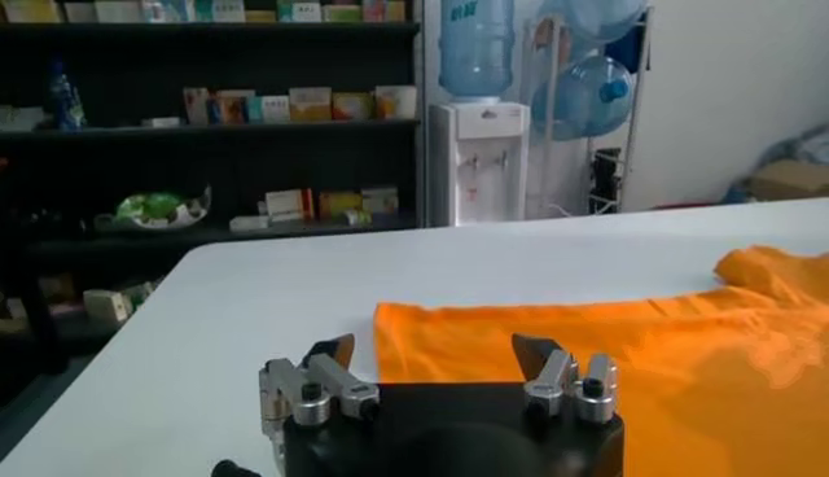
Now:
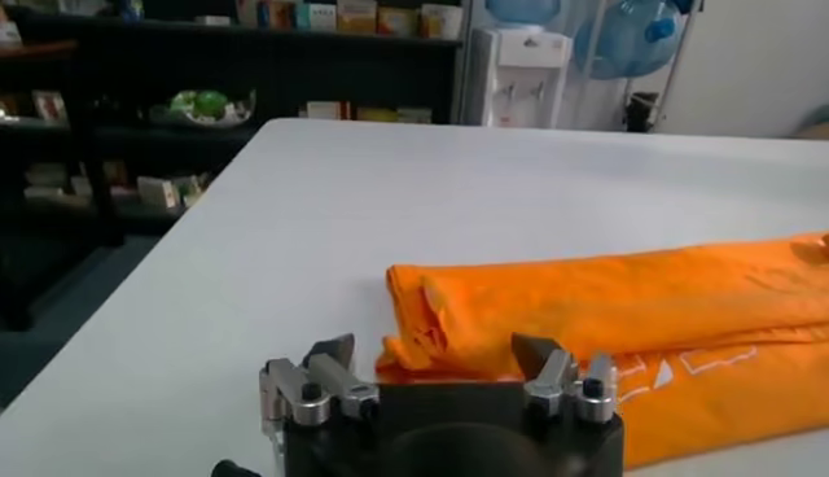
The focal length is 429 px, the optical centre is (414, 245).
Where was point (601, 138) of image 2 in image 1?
[586, 224]
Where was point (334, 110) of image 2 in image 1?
[295, 199]
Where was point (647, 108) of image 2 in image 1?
[612, 163]
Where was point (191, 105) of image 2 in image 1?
[139, 210]
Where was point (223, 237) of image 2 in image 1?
out of view
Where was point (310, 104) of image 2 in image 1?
[269, 195]
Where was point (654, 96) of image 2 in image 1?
[617, 151]
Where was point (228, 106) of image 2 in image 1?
[180, 207]
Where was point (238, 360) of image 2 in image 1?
out of view
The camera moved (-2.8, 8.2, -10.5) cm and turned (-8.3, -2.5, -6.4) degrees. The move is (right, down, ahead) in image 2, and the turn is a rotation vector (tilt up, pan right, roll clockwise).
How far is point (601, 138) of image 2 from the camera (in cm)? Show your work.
In image 1: (586, 224)
Lens distortion: small
With the camera's turn undone = (586, 224) rotated by (8.3, 2.5, 6.4) degrees = (616, 181)
Shift in y = 181 − 138 = 43 px
Pixels from centre = 181 − 245 = -64 px
Depth = (focal length × move down − pixels from centre × move ahead) / shift = (429 × 8.2 − (-64) × (-10.5)) / 43 = (3517.8 − 672) / 43 = 2845.8 / 43 = 66.2 cm
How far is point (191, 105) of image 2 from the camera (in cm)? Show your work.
In image 1: (139, 210)
Lens distortion: small
With the camera's turn undone = (139, 210) rotated by (8.3, 2.5, 6.4) degrees = (167, 118)
Shift in x = 167 − 191 = -24 px
Pixels from centre = 167 − 414 = -247 px
Depth = (focal length × move right − pixels from centre × move ahead) / shift = (429 × (-2.8) − (-247) × (-10.5)) / (-24) = (-1201.2 − 2593.5) / (-24) = -3794.7 / (-24) = 158.1 cm
